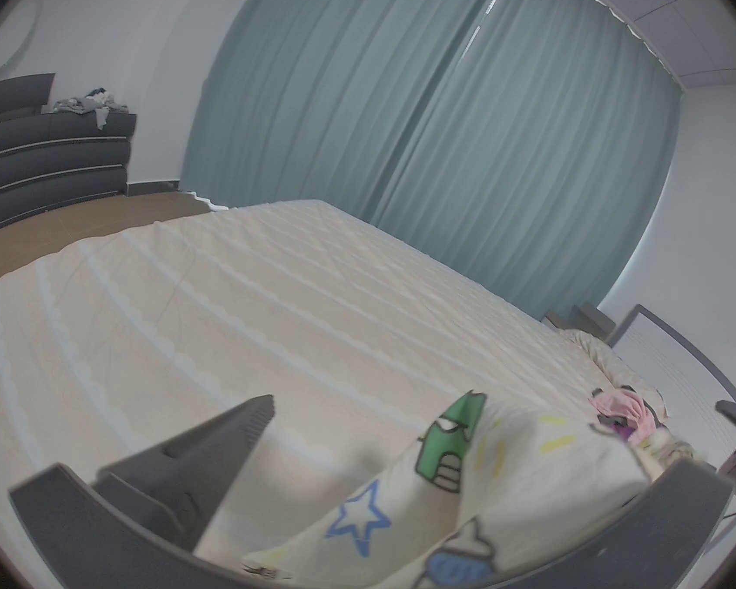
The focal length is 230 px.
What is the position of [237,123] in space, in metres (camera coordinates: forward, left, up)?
(1.155, 0.893, 1.152)

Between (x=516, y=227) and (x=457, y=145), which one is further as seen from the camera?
(x=516, y=227)

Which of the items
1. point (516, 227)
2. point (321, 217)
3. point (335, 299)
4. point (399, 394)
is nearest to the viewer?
point (399, 394)

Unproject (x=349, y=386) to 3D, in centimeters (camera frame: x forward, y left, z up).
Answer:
(23.4, 2.0, -9.9)

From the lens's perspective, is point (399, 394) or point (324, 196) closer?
point (399, 394)

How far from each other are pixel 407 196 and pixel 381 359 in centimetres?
112.4

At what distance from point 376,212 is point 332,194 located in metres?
0.29

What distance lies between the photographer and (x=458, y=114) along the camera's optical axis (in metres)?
0.95

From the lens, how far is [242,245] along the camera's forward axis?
14.72 inches

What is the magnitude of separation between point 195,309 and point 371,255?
0.48 meters

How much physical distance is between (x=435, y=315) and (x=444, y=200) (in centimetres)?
93.9

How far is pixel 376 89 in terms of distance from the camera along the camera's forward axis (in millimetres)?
974

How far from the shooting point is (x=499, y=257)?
1243 millimetres

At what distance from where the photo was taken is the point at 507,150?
985mm

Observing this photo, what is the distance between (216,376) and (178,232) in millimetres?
299

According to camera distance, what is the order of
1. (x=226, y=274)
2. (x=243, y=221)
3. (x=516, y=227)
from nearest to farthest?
1. (x=226, y=274)
2. (x=243, y=221)
3. (x=516, y=227)

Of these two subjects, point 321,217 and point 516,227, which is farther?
point 516,227

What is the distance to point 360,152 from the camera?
3.760 feet

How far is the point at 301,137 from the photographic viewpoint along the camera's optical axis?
116.2 cm

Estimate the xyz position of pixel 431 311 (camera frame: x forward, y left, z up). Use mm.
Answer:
(486, -139, -39)

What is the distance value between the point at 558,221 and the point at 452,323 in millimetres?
1249

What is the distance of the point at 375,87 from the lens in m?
0.97

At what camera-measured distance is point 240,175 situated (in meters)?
1.33
